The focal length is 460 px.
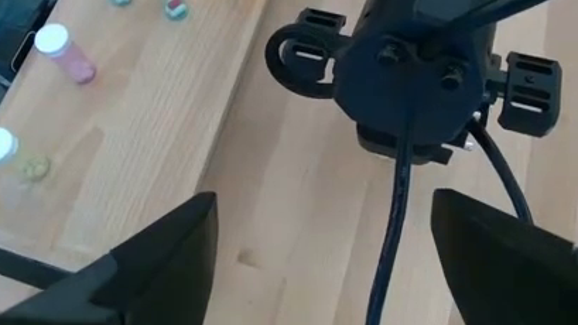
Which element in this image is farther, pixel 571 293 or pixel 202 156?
pixel 202 156

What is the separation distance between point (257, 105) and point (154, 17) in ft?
0.427

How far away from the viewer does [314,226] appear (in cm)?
41.8

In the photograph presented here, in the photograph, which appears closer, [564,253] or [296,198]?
[564,253]

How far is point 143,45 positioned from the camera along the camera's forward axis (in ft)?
1.387

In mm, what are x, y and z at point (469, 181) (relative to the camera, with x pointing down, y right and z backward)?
(17, 168, -428)

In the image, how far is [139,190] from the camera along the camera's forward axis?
0.383 meters

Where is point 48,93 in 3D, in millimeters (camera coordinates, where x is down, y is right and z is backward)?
(-62, -218, -409)

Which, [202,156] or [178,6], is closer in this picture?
[202,156]

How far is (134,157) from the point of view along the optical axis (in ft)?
1.285

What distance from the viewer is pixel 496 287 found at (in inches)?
3.23

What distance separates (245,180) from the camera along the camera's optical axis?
0.432 metres

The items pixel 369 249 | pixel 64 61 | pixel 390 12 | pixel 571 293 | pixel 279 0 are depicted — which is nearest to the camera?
pixel 571 293

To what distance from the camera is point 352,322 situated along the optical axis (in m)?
0.396

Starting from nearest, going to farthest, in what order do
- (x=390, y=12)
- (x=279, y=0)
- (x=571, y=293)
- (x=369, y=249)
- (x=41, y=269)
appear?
(x=571, y=293) → (x=390, y=12) → (x=41, y=269) → (x=369, y=249) → (x=279, y=0)

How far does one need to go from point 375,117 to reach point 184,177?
0.222 meters

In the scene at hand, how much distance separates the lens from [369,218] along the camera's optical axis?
1.379 feet

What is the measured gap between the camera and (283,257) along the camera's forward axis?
0.411 meters

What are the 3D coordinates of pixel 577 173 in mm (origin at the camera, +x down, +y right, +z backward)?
(10, 271, -429)

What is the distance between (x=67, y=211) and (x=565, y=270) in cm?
38.4

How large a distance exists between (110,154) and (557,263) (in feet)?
1.237

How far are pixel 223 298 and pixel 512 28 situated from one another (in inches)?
15.61
